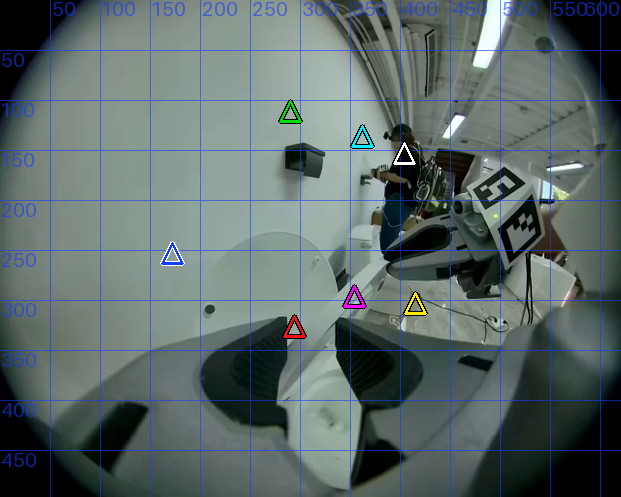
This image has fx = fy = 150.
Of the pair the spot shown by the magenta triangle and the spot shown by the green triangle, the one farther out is the spot shown by the green triangle.
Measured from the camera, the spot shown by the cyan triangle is 50.0 in away.
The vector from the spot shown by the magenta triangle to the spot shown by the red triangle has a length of 11.1 in.
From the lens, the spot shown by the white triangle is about 39.6 in away.
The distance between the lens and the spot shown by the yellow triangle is 46.4 in.
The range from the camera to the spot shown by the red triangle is 13.4 in.
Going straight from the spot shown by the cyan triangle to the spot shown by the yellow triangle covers 69.5 in.
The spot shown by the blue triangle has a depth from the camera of 13.1 in.
